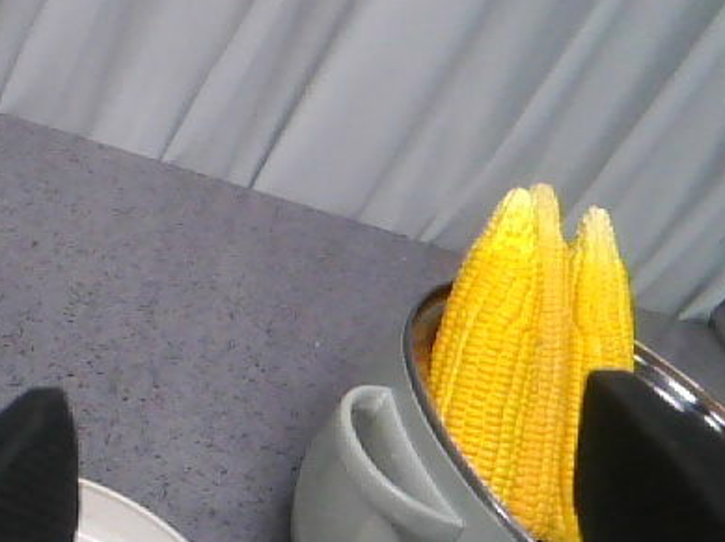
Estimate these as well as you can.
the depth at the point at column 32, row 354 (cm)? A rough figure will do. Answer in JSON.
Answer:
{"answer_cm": 50}
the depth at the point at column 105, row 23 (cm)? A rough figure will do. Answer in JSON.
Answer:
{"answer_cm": 66}
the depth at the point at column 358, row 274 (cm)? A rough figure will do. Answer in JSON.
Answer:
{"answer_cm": 76}
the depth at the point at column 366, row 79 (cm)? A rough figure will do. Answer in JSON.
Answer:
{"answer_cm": 75}
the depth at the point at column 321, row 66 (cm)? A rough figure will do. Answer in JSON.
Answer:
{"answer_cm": 74}
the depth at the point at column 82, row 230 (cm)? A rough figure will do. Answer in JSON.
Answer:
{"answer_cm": 62}
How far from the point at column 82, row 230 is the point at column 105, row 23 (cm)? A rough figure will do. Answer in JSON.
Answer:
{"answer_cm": 16}
